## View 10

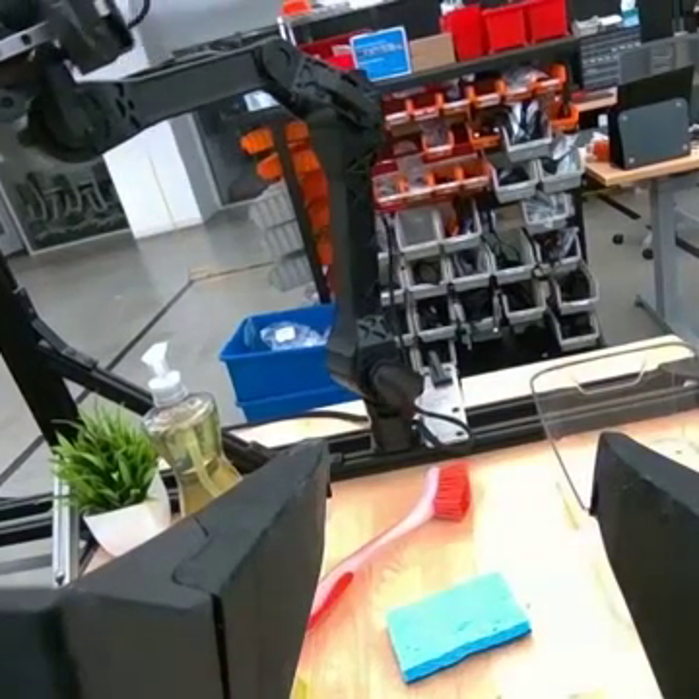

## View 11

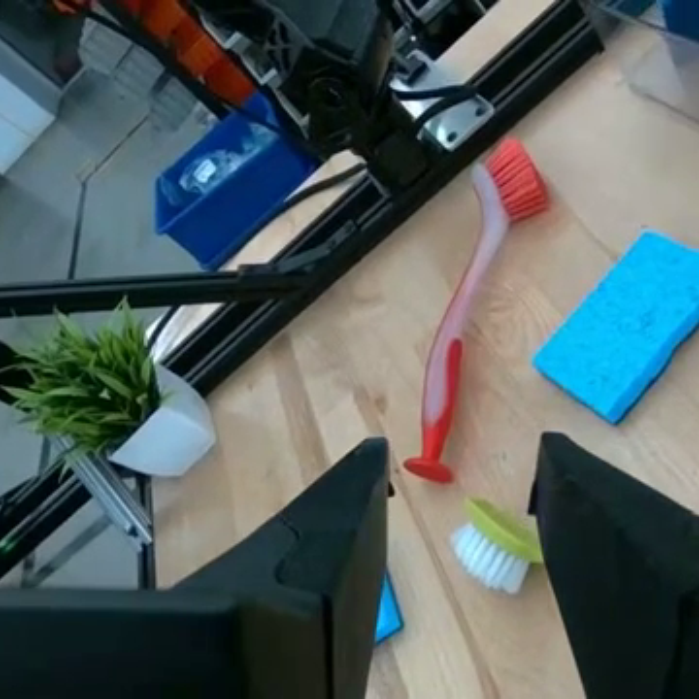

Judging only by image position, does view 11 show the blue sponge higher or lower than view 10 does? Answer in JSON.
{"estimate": "higher"}
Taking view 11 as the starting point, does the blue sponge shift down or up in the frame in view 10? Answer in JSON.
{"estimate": "down"}
